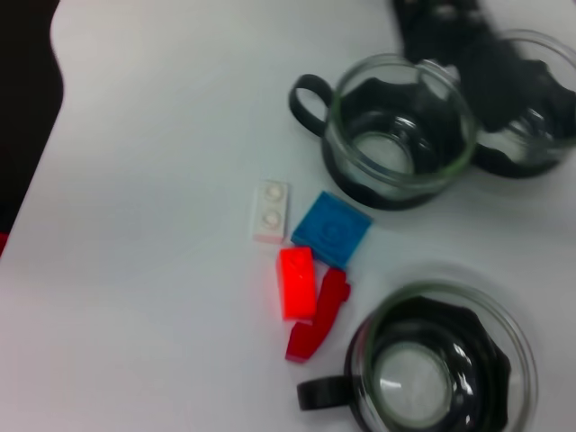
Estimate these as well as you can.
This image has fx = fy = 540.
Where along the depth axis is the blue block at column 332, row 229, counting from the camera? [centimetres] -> 28.2 cm
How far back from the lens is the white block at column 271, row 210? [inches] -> 11.4 in
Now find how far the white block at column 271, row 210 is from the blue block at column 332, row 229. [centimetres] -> 3.4 cm
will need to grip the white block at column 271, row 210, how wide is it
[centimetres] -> 1.6 cm
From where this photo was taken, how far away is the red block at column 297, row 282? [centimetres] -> 26.4 cm
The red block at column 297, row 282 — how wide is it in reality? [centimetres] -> 1.7 cm
